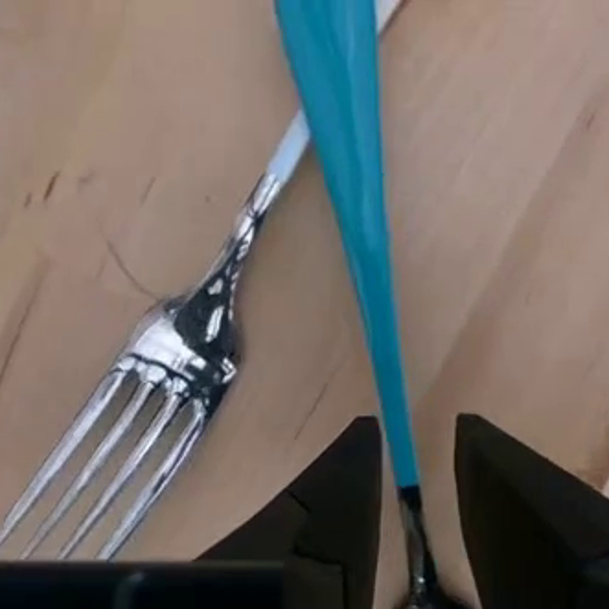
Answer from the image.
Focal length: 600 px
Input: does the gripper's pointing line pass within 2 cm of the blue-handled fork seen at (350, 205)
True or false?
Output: false
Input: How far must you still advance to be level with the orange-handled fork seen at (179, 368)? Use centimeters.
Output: It's 1.6 cm.
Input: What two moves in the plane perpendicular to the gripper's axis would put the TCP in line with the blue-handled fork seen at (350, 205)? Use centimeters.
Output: You'd move 1.4 cm left and 3.8 cm up.
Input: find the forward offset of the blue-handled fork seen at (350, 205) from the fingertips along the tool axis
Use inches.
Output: That'd be 0.8 in.
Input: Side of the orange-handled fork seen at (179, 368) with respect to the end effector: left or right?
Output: Confirmed: left.
